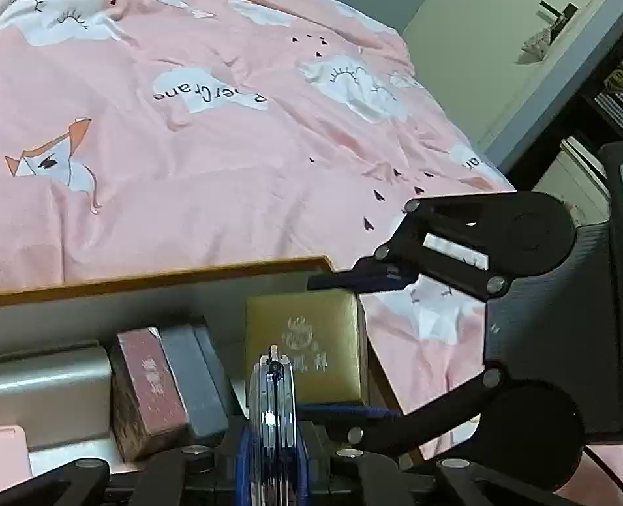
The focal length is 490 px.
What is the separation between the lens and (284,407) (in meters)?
0.121

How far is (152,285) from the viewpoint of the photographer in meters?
0.237

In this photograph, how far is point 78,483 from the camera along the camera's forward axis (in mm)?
76

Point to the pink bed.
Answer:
(77,108)

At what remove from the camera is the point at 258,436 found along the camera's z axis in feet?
0.380

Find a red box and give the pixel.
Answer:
[149, 395]

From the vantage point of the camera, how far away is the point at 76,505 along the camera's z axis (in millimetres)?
68

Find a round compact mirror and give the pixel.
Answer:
[273,441]

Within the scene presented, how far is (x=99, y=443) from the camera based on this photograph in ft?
0.855

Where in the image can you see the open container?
(64, 291)

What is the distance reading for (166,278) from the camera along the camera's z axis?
241 mm

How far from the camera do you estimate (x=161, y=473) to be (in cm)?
8.4
